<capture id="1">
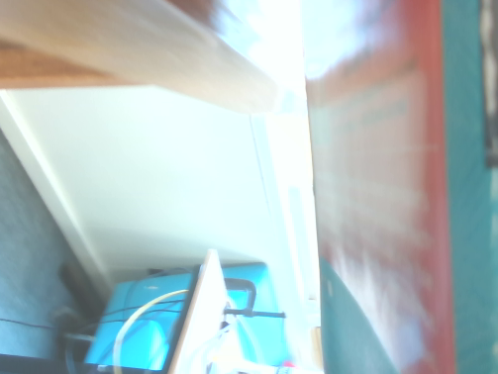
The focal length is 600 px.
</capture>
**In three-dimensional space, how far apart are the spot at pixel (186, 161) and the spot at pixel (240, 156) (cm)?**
About 21 cm.

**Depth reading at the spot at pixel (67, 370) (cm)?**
About 165 cm.

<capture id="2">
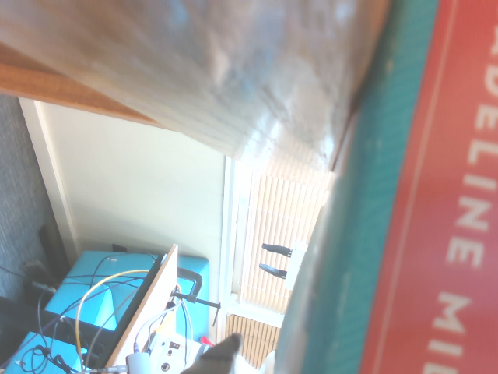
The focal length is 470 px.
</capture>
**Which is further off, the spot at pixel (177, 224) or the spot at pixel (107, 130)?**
The spot at pixel (177, 224).

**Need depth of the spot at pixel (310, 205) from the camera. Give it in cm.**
About 221 cm.

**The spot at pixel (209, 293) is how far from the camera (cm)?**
About 280 cm.

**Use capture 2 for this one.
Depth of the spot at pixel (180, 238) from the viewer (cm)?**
About 252 cm.

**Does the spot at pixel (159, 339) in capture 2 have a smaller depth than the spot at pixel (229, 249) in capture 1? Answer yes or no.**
Yes.

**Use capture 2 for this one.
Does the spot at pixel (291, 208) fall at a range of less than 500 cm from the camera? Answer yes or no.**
Yes.

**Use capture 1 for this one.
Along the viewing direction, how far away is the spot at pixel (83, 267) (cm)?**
About 274 cm.

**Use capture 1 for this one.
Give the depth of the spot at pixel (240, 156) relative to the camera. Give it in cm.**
About 217 cm.

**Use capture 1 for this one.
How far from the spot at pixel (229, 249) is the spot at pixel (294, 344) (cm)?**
About 72 cm.

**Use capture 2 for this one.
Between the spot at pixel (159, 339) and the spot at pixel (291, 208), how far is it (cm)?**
About 101 cm.

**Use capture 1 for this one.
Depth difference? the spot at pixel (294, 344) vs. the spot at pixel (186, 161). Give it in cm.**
About 75 cm.

